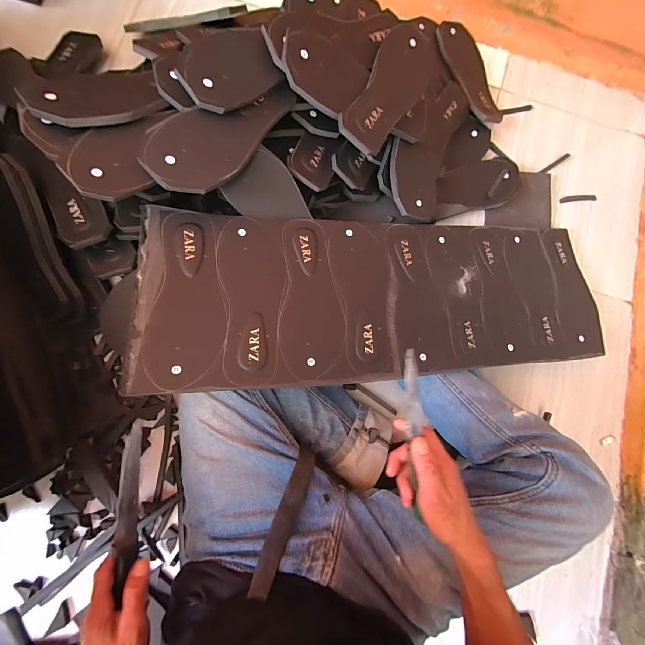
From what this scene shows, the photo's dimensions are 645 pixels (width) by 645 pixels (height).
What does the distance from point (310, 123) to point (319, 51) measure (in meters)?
0.089

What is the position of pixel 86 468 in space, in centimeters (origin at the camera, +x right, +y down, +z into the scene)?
(-38.5, 23.8, 47.1)

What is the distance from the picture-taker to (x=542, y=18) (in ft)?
2.020

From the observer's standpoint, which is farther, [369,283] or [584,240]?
[584,240]

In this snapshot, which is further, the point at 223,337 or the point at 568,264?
the point at 568,264

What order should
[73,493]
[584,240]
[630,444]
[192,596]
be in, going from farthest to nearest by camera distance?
[584,240] > [630,444] > [73,493] > [192,596]

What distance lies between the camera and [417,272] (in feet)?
1.597

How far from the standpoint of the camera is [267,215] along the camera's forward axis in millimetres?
465

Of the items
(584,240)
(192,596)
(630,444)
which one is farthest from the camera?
(584,240)

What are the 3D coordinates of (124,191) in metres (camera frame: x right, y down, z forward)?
(-0.253, -0.168, 0.369)

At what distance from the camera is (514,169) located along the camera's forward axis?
588 millimetres

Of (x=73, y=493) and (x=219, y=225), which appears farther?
(x=73, y=493)

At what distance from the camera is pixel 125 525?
34.2 cm

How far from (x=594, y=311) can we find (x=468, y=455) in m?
0.403

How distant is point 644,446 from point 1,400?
1073 mm

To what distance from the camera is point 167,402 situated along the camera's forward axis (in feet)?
1.593

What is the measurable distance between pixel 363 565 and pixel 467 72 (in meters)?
0.921

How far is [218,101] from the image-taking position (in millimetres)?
396

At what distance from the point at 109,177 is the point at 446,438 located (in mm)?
603

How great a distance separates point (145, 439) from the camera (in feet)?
1.627

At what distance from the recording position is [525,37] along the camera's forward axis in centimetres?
63.3

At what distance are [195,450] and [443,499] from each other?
1.014 ft

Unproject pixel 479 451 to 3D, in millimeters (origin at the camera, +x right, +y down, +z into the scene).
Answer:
(228, 188, 419)
